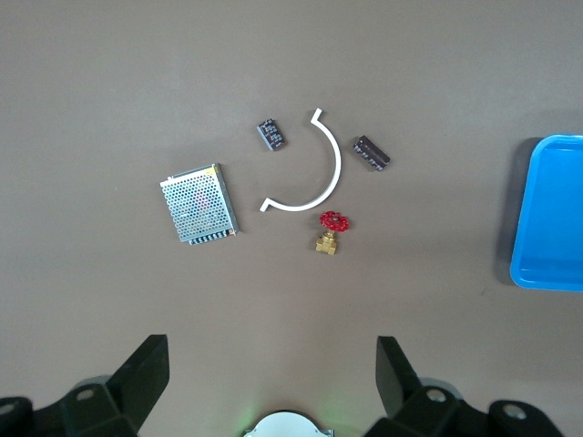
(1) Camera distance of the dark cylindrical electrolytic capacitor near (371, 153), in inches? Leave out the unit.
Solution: 23.2
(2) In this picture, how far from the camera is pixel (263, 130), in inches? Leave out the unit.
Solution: 23.1
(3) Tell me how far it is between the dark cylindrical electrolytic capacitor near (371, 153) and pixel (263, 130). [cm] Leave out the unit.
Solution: 18.3
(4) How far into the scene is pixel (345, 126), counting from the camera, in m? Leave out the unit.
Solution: 0.602
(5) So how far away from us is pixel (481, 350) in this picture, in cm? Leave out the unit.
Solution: 67.9
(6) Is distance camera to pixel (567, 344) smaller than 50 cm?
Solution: nope
